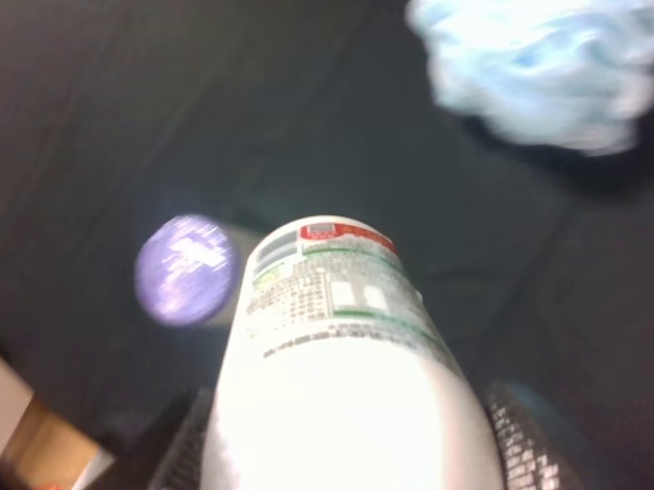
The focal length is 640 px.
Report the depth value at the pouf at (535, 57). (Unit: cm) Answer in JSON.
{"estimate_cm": 34.1}
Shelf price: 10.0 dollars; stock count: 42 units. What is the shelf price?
The shelf price is 10.0 dollars.
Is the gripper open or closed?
Partly open, around a white container.
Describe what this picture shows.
A gripper holds a white container with a printed label above a dark surface, with a purple-topped item and a pale blue ruffled object nearby.
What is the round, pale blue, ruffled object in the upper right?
It looks like a mesh bath pouf.
